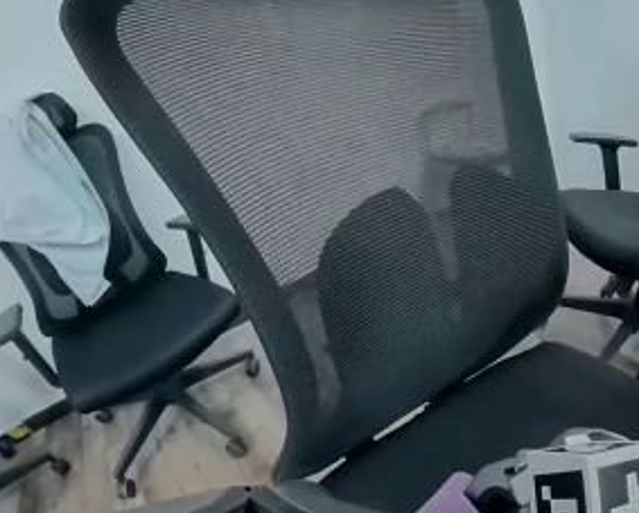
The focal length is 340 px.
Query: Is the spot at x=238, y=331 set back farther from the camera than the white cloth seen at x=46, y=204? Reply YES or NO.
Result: YES
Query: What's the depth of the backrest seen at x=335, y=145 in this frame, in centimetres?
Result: 30.6 centimetres
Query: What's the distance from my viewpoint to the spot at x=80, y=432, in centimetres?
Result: 100.0 centimetres
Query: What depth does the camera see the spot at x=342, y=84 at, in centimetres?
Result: 31.1 centimetres
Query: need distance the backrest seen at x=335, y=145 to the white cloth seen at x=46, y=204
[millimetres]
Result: 933 millimetres
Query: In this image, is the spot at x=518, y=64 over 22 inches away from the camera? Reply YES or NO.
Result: NO
